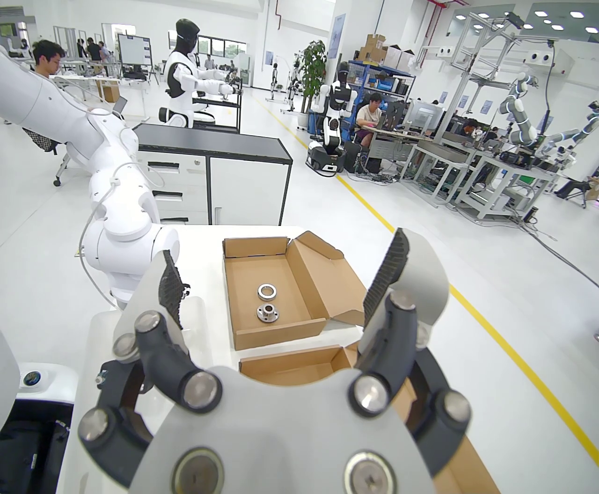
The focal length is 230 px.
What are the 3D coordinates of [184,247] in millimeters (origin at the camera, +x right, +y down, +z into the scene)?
(-330, 27, 723)

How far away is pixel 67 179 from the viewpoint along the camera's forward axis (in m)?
2.328

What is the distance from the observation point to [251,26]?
209.00 inches

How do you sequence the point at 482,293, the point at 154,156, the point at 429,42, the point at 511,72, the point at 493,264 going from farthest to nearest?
the point at 429,42 → the point at 511,72 → the point at 493,264 → the point at 482,293 → the point at 154,156

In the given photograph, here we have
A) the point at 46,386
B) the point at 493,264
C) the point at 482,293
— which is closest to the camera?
the point at 46,386

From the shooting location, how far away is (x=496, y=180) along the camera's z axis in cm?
342.7

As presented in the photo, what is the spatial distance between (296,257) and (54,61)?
10.492ft

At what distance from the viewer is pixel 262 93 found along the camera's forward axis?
6.051m

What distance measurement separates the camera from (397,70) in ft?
11.686

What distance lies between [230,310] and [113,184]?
0.345 m

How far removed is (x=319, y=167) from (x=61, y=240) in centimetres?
309.2

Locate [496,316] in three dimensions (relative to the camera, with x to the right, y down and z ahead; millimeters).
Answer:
(1695, 628, 1707)

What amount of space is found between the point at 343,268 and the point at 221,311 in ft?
1.512

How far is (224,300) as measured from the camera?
59.2 cm

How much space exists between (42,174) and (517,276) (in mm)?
5215

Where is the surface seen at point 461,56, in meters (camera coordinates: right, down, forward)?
(2.667, -2.783, 3.134)

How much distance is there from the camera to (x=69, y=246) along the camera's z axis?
1656 mm

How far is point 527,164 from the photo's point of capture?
299.0cm

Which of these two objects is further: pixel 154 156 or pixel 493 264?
pixel 493 264

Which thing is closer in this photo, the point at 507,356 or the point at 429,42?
the point at 507,356

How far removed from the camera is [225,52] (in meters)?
5.461

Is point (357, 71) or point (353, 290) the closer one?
point (353, 290)

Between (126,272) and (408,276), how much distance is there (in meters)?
0.333
